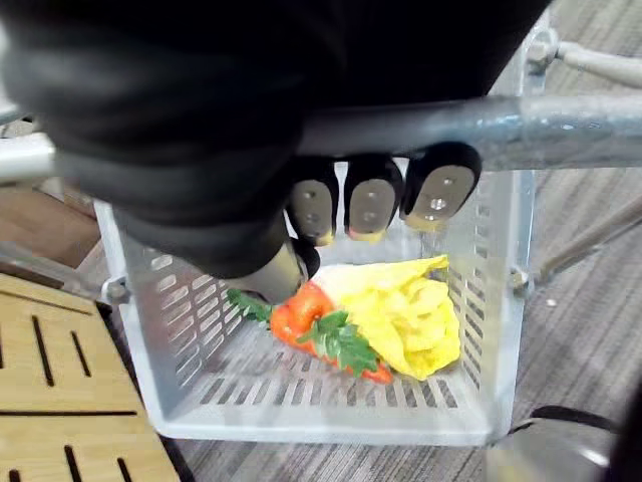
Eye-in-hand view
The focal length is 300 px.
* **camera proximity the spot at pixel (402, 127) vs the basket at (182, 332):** spot at pixel (402, 127)
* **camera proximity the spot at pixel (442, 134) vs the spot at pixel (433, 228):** spot at pixel (442, 134)
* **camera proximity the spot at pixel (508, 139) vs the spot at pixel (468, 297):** spot at pixel (508, 139)
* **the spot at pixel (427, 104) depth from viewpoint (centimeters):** 7.7
